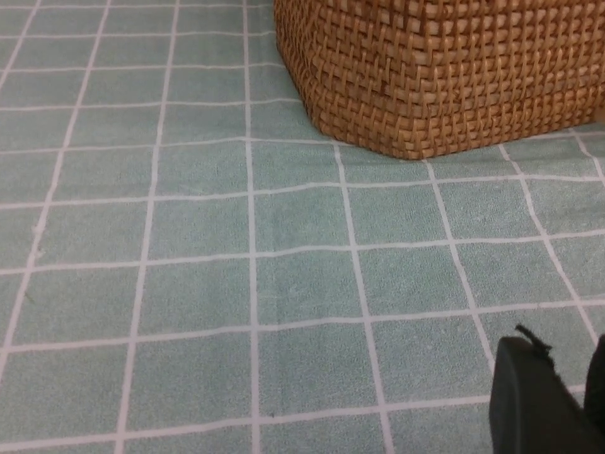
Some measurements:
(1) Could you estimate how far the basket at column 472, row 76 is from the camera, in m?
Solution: It's roughly 0.277m from the lens.
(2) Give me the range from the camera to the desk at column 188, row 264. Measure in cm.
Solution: Estimated at 26.0cm.
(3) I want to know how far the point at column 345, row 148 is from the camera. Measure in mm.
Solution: Approximately 314mm.
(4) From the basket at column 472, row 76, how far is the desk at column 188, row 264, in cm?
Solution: Best guess: 16.4cm.
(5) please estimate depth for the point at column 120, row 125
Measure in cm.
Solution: Estimated at 32.5cm.
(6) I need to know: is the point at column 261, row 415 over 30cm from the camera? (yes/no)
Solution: no
